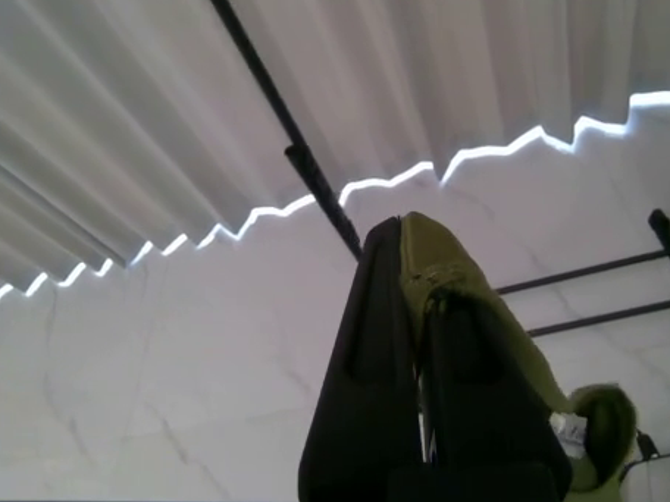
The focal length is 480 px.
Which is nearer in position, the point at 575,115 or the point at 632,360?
the point at 632,360

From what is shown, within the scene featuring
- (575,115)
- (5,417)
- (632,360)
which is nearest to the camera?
(632,360)

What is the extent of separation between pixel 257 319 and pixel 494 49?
109.3 centimetres

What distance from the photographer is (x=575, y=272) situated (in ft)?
4.087

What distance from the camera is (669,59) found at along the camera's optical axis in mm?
1315

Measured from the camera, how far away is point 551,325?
3.922 ft

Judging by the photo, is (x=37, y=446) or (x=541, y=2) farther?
(x=37, y=446)

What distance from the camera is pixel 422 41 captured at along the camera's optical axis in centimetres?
129.4

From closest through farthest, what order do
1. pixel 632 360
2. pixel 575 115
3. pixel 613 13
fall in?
pixel 632 360, pixel 613 13, pixel 575 115

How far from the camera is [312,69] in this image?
53.93 inches

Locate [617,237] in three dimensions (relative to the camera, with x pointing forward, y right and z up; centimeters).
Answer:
(125.7, 78.3, 3.8)

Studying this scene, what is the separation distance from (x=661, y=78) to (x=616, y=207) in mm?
449

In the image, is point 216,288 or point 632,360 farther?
point 216,288

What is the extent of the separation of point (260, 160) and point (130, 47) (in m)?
0.505

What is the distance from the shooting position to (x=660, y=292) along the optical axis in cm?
112.9

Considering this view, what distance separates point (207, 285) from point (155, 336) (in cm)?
25.0

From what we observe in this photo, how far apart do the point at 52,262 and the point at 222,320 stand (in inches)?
33.62

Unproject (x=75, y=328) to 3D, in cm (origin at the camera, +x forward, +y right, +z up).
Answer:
(186.5, -98.3, -29.5)

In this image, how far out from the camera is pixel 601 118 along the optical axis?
4.746ft

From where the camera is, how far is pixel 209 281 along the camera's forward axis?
174.2cm

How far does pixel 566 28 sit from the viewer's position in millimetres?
1209

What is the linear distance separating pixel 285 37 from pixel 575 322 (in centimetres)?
107.5

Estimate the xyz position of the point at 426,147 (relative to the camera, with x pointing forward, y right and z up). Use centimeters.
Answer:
(153.8, 30.6, 33.9)
